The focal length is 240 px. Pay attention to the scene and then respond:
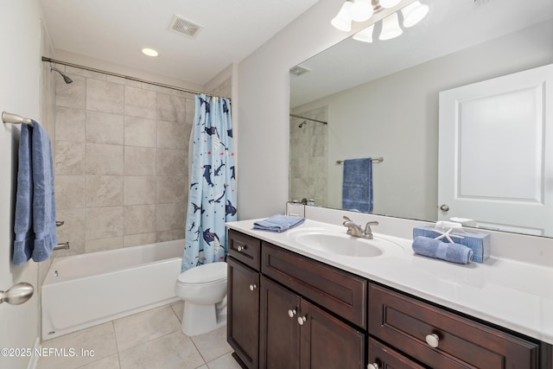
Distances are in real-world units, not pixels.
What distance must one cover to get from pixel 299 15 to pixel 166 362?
2.56m

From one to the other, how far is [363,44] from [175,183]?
2.46 metres

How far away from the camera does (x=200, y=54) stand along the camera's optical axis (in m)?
2.34

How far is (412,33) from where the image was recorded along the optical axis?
1236 millimetres

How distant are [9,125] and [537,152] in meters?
2.03

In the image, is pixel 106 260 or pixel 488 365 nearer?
pixel 488 365

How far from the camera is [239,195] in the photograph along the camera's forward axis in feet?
8.13

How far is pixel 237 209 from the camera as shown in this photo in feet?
8.22

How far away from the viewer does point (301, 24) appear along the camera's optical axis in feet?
5.86

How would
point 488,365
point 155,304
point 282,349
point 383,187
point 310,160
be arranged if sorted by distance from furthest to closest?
point 155,304, point 310,160, point 383,187, point 282,349, point 488,365

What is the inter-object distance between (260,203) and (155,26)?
66.0 inches

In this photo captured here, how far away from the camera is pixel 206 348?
65.1 inches

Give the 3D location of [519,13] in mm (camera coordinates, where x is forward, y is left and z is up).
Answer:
(917, -930, 654)

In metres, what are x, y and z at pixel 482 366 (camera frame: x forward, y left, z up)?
(0.56, -0.48, -0.42)

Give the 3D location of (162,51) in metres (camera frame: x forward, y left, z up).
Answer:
(2.29, 1.09, 1.27)

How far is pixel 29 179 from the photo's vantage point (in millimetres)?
1029

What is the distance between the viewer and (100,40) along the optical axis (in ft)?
6.95

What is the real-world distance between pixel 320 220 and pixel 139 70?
2.61 meters

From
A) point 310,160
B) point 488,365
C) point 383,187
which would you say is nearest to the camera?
point 488,365

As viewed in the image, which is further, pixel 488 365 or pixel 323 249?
pixel 323 249

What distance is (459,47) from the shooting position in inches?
41.6

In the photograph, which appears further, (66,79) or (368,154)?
(66,79)

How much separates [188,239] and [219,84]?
1780mm
